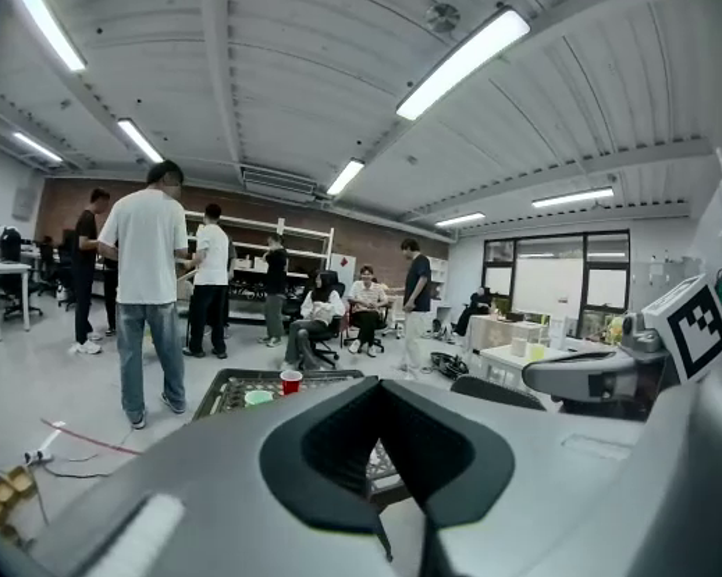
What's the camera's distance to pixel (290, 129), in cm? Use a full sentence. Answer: Looking through the camera, pixel (290, 129) is about 227.5 centimeters away.
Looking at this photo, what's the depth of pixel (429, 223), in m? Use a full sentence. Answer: Seen from the camera, pixel (429, 223) lies at a depth of 5.211 meters.
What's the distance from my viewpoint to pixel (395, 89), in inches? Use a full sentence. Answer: Pixel (395, 89) lies at roughly 58.8 inches from the camera.
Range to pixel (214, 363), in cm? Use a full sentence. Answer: From the viewpoint of this photo, pixel (214, 363) is 201.4 centimeters away.
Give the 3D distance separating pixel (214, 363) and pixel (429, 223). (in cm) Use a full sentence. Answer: The segment joining pixel (214, 363) and pixel (429, 223) has a length of 532.3 centimeters.
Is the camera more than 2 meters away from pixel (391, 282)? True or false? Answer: True.
